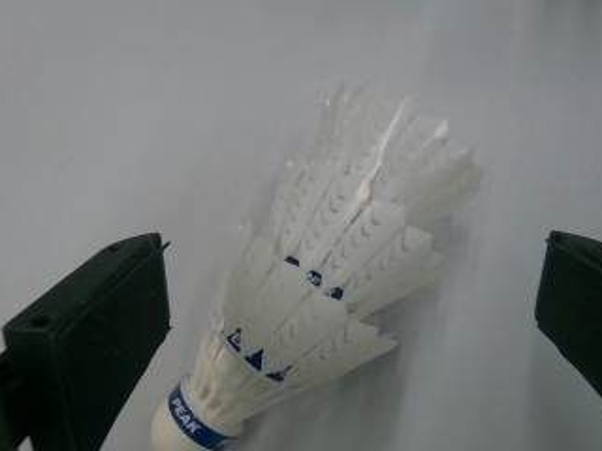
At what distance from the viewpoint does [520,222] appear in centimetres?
16.2

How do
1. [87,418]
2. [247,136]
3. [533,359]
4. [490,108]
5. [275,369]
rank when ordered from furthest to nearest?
[247,136] → [490,108] → [533,359] → [275,369] → [87,418]

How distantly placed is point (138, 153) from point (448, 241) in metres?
0.162

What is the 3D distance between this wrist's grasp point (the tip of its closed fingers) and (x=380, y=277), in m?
0.015

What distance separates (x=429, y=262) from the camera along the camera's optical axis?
0.405 feet

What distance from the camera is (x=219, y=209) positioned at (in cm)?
19.2

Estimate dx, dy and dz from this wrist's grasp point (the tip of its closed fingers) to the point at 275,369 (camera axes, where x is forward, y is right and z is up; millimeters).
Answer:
(5, -19, -35)

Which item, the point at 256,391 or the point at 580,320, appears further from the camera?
the point at 256,391

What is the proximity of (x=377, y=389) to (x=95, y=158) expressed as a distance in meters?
0.185

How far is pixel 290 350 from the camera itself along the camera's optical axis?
116mm

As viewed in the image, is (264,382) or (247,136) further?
(247,136)

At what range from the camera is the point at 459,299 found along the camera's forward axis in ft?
0.502

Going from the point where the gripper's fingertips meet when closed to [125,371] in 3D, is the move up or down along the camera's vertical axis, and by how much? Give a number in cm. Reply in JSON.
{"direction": "down", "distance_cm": 2.0}

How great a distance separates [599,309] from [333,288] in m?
0.064

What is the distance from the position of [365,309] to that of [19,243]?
18.1cm

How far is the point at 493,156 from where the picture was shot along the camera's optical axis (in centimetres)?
17.8

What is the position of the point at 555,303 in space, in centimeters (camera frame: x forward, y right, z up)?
(8.8, 5.6, -1.7)

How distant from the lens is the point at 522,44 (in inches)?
7.98

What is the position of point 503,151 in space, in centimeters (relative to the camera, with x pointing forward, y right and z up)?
(17.8, 8.9, 3.3)

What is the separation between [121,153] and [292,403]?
15.7 cm

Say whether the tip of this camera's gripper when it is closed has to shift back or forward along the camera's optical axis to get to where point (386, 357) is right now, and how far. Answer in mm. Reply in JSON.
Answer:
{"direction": "forward", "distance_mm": 36}

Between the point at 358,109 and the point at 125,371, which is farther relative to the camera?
the point at 358,109

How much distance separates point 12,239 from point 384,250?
0.192m

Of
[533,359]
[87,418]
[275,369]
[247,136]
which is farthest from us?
[247,136]

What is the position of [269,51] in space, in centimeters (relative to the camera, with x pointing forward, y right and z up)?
(23.5, -1.8, 10.0)

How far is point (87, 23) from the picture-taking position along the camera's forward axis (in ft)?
0.925

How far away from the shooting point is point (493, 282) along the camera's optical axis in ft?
0.503
